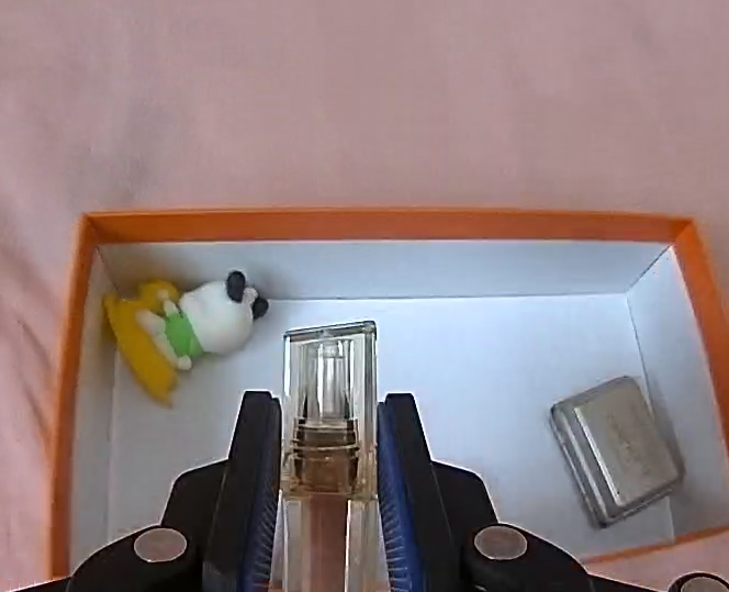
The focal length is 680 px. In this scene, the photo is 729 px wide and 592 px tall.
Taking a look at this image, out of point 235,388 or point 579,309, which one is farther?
point 579,309

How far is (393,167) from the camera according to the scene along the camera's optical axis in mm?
335

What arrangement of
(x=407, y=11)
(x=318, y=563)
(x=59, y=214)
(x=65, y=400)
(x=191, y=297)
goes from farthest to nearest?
(x=407, y=11), (x=59, y=214), (x=191, y=297), (x=65, y=400), (x=318, y=563)

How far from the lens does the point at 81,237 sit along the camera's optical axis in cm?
23.2

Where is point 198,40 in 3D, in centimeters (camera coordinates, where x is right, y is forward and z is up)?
(-9.3, 35.2, 14.3)

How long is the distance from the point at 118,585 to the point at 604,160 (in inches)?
13.69

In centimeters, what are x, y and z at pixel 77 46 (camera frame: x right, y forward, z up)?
(-16.2, 33.9, 14.0)

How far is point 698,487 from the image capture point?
25.2 cm

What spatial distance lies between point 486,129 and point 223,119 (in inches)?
5.53

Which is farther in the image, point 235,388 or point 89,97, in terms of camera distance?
point 89,97

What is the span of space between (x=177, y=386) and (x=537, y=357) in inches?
6.29

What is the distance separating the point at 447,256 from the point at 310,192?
0.081 metres

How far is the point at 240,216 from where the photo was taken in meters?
0.250

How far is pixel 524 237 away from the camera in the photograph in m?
0.271

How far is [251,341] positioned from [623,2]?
34.7 cm

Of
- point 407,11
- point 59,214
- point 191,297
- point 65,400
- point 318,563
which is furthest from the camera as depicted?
point 407,11

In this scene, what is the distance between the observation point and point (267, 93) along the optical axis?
0.343m

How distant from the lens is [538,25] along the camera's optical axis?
39.5cm

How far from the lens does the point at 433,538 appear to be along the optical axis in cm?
8.3

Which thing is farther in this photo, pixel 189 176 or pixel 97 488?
pixel 189 176

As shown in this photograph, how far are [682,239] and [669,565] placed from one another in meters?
0.148

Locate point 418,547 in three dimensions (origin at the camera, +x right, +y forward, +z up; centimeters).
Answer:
(0.7, 8.2, -3.2)

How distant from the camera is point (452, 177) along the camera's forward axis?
33.8cm
